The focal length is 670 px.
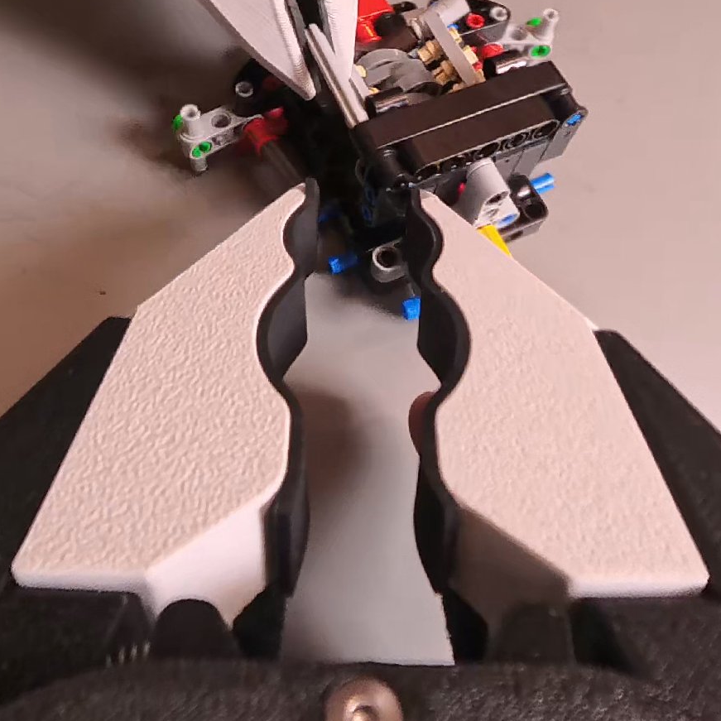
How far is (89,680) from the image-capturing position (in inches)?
2.24

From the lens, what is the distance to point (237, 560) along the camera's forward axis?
7.3cm

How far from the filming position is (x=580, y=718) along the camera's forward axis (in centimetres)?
5.5

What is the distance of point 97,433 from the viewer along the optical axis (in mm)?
80

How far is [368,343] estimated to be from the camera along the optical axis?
0.582 feet

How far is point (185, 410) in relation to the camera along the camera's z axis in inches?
3.25

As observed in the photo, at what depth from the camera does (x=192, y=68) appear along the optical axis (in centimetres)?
20.1
